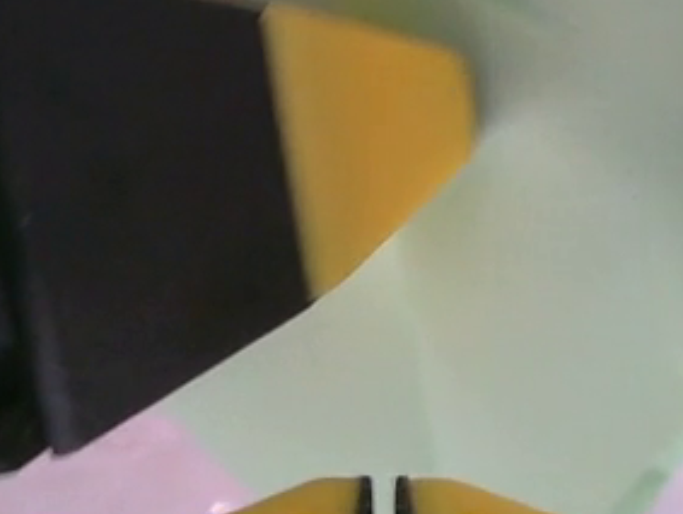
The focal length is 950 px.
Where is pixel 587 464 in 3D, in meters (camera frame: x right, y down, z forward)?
(0.038, 0.032, 0.149)

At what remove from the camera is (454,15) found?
137 millimetres

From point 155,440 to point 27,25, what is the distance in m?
0.126

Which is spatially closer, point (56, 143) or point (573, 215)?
point (56, 143)

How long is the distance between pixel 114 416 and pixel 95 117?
0.113ft

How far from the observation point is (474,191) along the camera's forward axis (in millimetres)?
145

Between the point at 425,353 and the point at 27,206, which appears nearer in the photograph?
the point at 27,206

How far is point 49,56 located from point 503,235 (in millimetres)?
73

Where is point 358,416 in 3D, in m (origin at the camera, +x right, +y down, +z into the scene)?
(0.003, 0.028, 0.174)

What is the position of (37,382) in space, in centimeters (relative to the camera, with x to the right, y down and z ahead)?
(-3.5, 1.4, 11.2)

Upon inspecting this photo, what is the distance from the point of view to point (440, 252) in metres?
0.152

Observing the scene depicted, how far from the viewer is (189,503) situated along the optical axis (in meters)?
0.210

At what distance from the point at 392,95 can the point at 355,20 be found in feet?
0.105

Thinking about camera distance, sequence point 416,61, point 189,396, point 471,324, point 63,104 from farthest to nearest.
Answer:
1. point 189,396
2. point 471,324
3. point 416,61
4. point 63,104

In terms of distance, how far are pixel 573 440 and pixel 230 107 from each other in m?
0.079

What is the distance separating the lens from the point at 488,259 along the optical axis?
14.8cm

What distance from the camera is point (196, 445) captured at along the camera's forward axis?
0.663 ft

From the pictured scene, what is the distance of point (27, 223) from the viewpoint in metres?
0.106

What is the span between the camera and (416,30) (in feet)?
0.464

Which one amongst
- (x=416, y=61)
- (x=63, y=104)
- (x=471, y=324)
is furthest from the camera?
(x=471, y=324)

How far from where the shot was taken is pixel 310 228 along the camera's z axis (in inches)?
4.38

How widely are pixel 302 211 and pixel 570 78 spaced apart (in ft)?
0.150

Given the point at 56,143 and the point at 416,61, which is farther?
the point at 416,61
